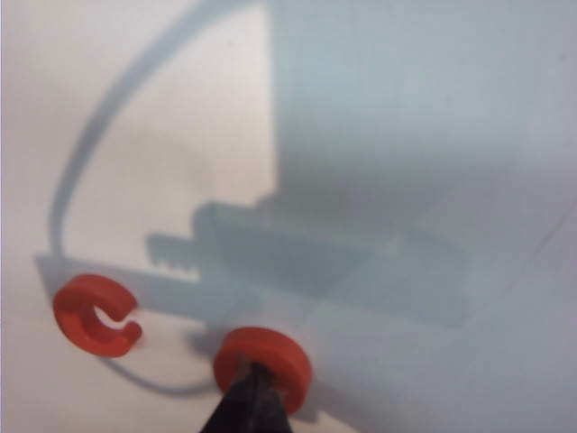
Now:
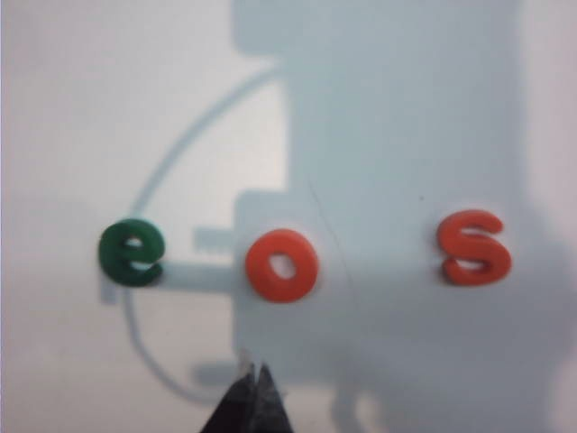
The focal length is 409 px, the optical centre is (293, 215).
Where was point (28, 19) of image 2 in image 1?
out of view
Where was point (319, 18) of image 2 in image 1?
out of view
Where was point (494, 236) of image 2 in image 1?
out of view
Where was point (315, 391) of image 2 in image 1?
out of view
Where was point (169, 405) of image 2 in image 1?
out of view
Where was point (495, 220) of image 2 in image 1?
out of view
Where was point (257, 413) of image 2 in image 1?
on the gripper
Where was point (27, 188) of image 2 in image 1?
out of view
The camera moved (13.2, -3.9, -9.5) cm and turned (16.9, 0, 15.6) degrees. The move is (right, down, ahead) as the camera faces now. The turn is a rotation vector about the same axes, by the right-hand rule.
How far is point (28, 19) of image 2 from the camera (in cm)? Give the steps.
In image 1: out of view, so can't triangulate
Depth ≈ 13.7 cm
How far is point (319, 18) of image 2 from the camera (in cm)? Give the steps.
In image 1: out of view, so can't triangulate
Depth ≈ 12.6 cm
